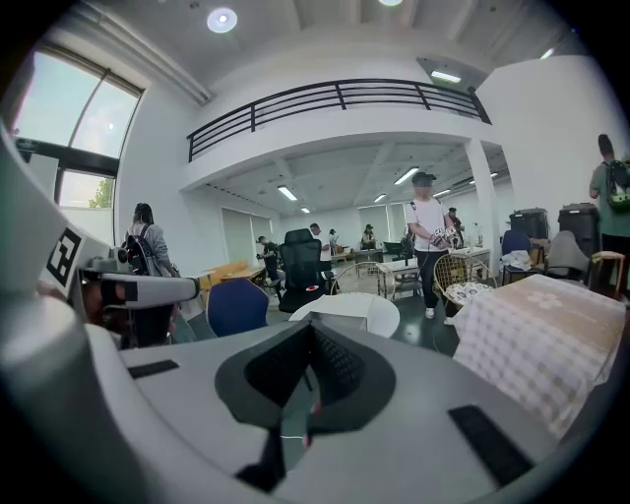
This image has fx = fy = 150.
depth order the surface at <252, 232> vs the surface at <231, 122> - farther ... surface at <252, 232>
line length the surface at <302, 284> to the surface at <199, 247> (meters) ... 2.48
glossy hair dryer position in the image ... no glossy hair dryer in this image
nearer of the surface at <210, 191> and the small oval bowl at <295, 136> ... no small oval bowl visible
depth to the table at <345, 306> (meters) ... 0.57
